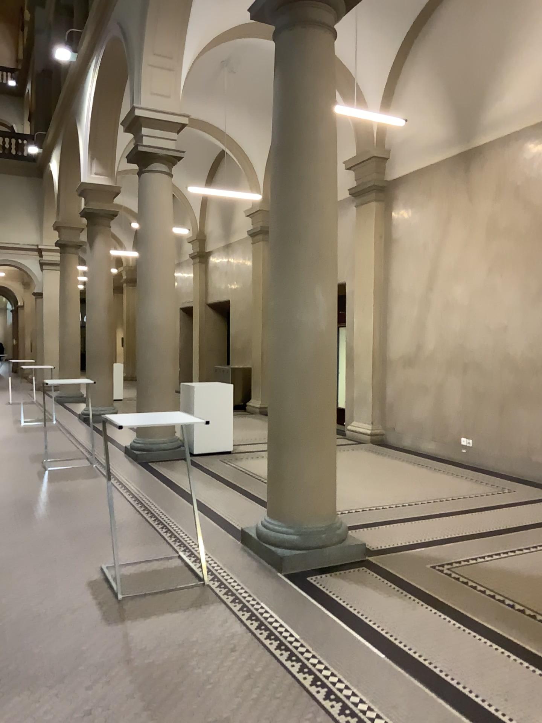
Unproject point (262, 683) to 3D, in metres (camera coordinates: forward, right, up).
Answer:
(2.86, -0.03, -1.56)

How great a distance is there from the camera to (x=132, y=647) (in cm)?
319

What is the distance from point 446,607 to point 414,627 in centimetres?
37

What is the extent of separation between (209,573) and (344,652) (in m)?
1.34

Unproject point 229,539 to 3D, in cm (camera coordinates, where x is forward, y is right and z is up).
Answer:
(482, -33, -148)

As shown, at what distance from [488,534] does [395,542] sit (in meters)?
0.80

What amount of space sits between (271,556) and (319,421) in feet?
3.37

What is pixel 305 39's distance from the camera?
442cm

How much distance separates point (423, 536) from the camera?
4883mm

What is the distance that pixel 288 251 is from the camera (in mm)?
4441

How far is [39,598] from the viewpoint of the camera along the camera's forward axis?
3.76 metres

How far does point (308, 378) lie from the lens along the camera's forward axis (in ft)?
14.5

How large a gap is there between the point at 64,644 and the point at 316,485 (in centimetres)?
198

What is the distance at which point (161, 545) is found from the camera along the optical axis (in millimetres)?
4715

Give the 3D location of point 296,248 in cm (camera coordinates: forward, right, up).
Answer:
(443, 19, 77)

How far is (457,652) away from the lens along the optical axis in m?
3.15

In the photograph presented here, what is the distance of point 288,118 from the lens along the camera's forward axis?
4.45 metres
